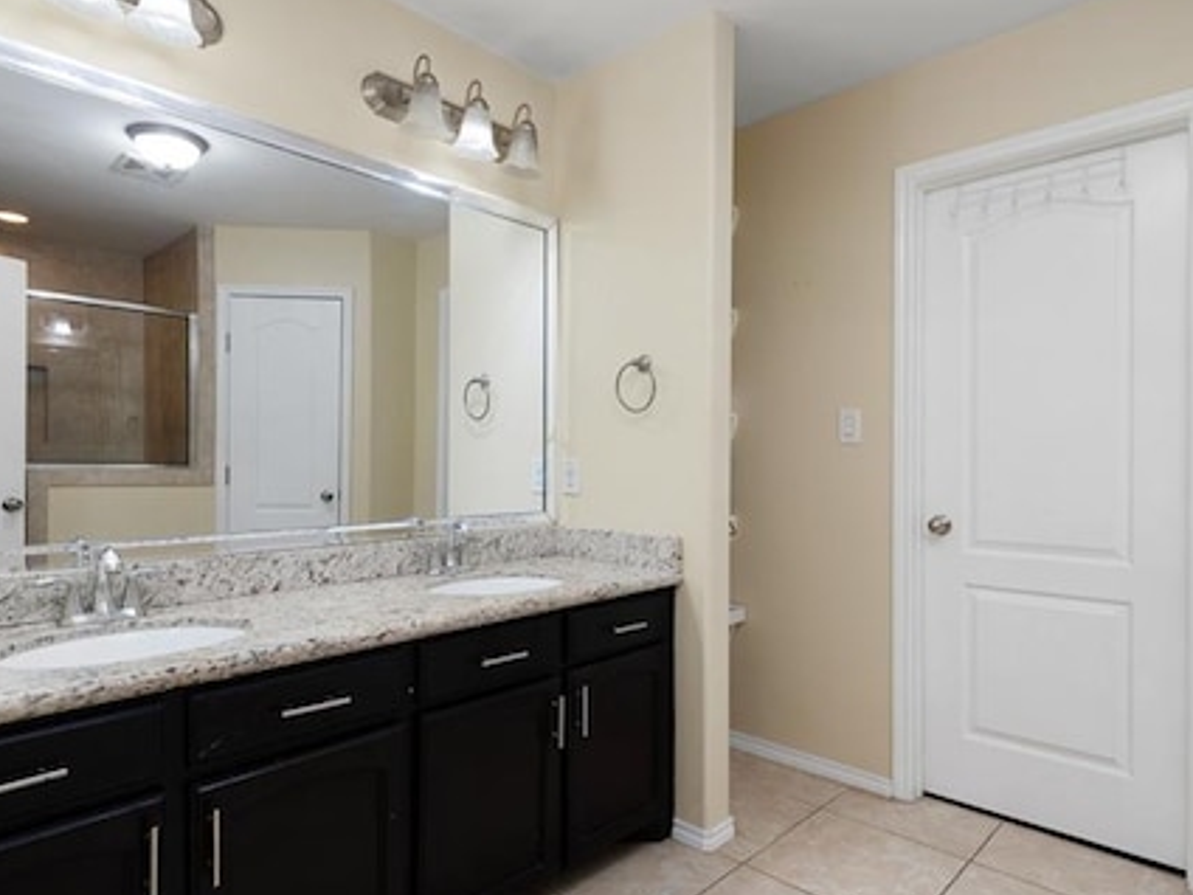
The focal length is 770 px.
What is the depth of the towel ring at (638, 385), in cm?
238.9
